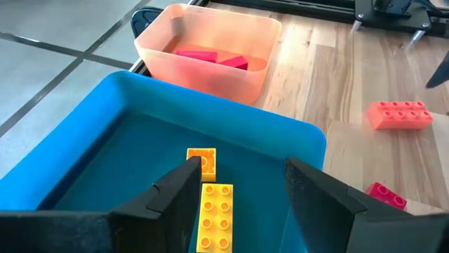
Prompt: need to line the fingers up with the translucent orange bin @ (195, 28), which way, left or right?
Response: left

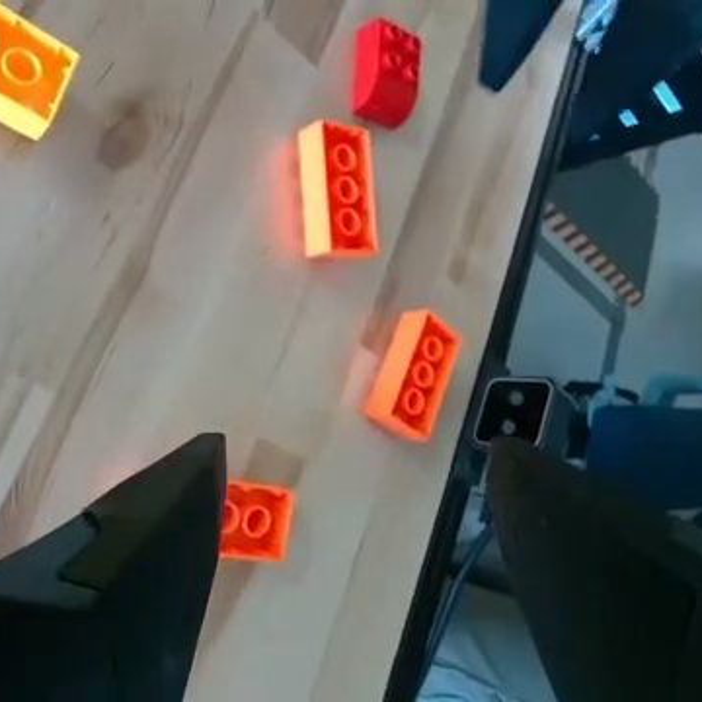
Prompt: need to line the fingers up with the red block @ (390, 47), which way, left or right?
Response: right

